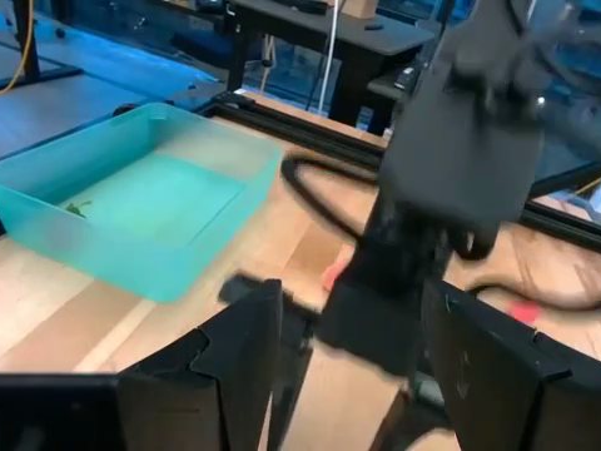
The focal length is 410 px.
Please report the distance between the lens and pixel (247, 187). 422 millimetres
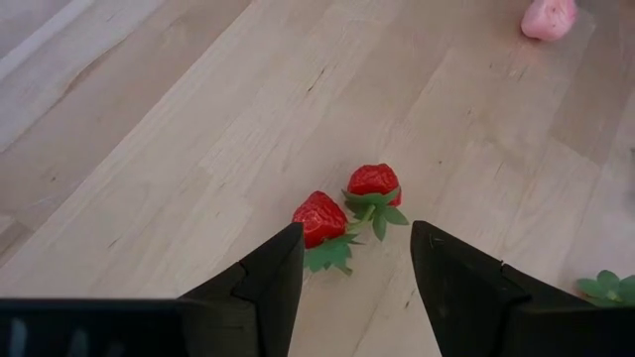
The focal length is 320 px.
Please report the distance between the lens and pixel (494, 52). 248 millimetres
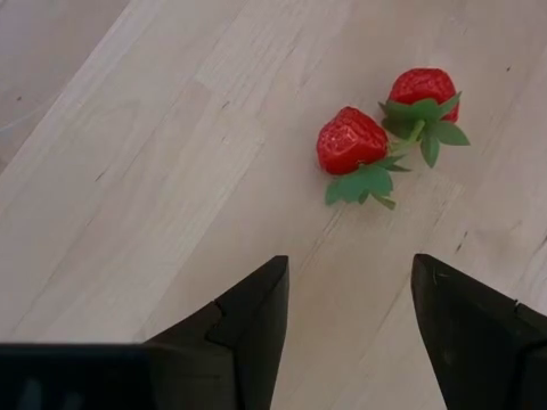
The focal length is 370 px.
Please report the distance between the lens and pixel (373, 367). 167 millimetres
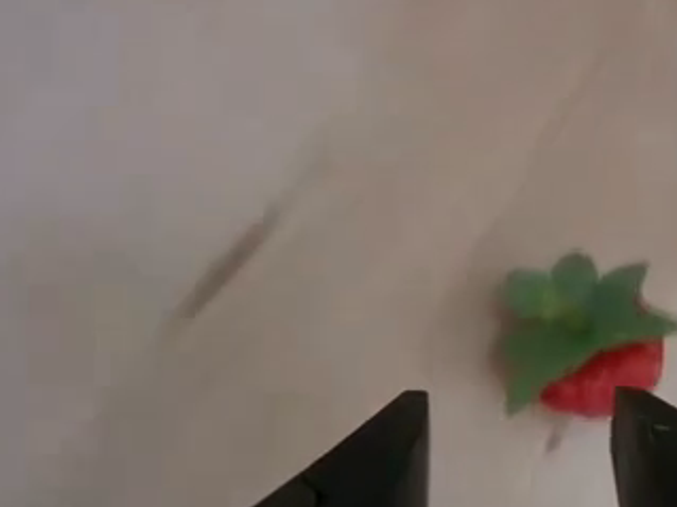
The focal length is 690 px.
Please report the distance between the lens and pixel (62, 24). 130 millimetres
